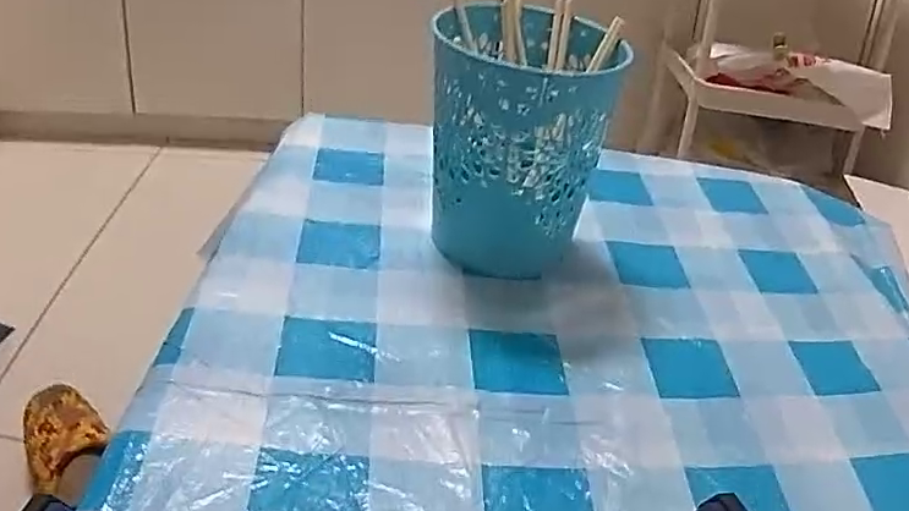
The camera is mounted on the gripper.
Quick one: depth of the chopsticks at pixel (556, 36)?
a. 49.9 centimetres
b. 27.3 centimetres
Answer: a.
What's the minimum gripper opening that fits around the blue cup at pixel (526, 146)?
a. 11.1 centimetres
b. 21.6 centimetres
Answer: a.
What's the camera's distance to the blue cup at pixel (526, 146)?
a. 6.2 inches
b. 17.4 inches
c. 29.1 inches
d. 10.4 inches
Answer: b.
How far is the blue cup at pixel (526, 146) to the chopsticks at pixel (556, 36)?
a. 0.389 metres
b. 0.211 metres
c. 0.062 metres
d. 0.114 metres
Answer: d.
